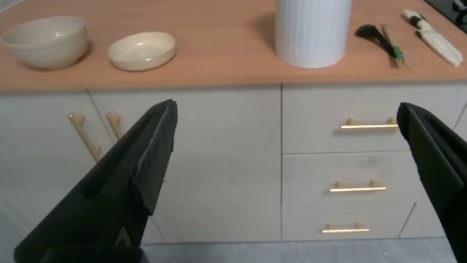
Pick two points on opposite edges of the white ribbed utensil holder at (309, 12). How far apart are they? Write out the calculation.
True size ≈ 13.1 cm
Edge pixels: (276, 12), (350, 12)
Size in the image = 350 − 276 = 74 px
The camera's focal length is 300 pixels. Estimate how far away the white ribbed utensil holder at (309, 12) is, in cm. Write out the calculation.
Depth = focal length × true size / size in the image = 300 × 13.1 / 74 = 53.1 cm
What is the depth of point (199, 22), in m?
0.752
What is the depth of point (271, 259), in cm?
103.3
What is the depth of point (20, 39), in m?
0.594
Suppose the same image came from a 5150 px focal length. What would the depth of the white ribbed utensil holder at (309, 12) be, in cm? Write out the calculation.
Depth = focal length × true size / size in the image = 5150 × 13.1 / 74 = 911.7 cm
